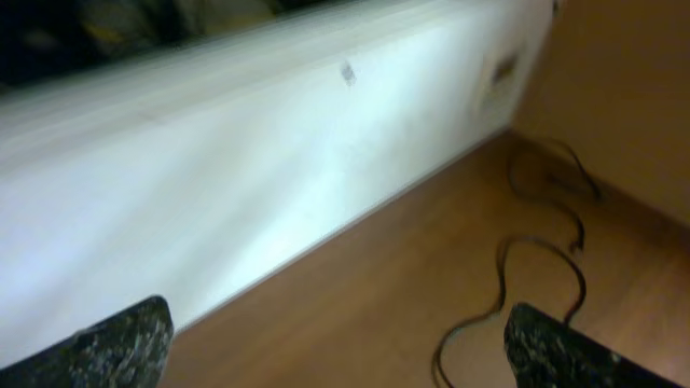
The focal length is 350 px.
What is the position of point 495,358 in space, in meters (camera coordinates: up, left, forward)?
(-0.251, -0.229, 0.532)

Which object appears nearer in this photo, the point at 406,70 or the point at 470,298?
the point at 406,70

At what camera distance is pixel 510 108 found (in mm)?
887

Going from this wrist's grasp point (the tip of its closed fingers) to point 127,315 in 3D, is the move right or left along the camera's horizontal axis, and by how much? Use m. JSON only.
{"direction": "left", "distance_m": 0.048}

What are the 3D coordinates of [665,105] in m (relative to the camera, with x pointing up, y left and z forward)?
(0.170, -0.608, 0.658)

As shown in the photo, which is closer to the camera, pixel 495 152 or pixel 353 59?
pixel 353 59

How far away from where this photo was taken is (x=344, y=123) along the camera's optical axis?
0.50 meters

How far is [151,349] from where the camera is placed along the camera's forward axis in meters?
0.09

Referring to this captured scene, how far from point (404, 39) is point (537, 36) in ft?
1.43

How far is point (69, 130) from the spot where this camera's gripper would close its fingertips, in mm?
311

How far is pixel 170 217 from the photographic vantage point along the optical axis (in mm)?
401

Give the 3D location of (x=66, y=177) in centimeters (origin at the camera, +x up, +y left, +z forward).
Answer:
(1.5, 24.3, 30.2)

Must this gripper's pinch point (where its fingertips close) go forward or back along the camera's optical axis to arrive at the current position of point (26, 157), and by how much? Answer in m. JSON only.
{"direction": "forward", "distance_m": 0.181}

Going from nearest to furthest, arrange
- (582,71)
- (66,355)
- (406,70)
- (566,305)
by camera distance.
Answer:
(66,355) → (406,70) → (566,305) → (582,71)

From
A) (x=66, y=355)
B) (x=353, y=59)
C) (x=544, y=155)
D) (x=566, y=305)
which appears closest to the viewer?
(x=66, y=355)

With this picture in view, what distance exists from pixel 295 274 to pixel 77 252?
1.102 feet

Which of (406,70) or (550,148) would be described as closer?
(406,70)

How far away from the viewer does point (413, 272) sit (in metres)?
0.63

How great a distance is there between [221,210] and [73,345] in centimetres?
39.6

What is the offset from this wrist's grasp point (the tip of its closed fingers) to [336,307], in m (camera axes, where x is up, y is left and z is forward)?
(-0.154, 0.013, 0.485)

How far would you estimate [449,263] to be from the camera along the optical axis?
64.4cm

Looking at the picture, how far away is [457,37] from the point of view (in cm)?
55.6

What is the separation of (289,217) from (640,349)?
594 millimetres

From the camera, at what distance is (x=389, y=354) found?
532 mm

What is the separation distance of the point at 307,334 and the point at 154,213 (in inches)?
11.76

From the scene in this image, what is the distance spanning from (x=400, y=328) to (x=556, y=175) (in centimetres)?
54.5

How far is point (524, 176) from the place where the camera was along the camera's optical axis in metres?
0.81
